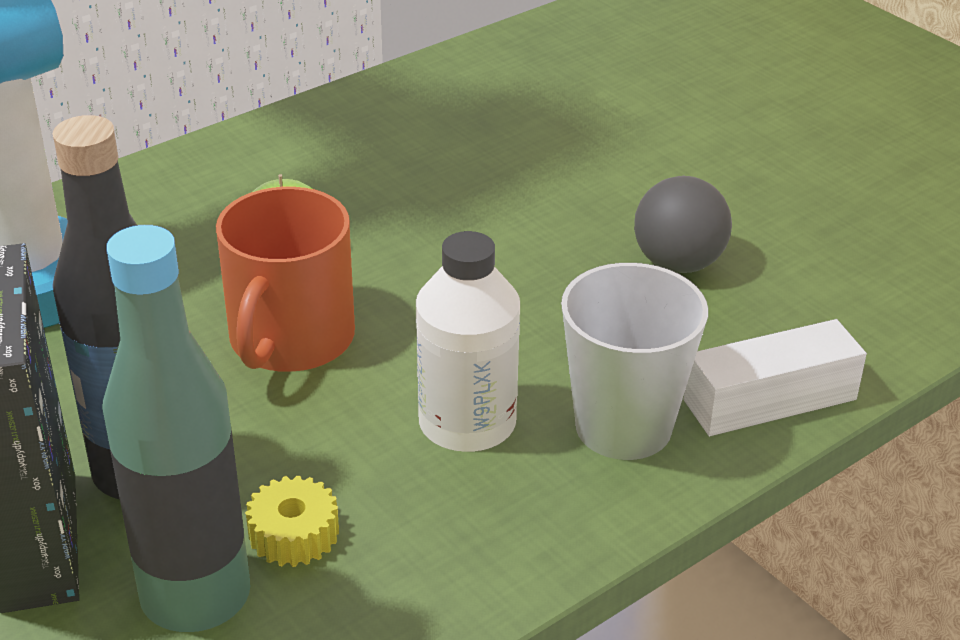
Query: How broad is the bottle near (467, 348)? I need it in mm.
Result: roughly 59 mm
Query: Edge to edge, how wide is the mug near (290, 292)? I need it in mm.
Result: roughly 80 mm
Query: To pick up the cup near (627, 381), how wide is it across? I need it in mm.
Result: roughly 74 mm
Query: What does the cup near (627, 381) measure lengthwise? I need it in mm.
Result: roughly 115 mm
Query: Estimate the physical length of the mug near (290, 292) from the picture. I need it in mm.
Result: roughly 119 mm
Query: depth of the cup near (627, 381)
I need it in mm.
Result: roughly 868 mm
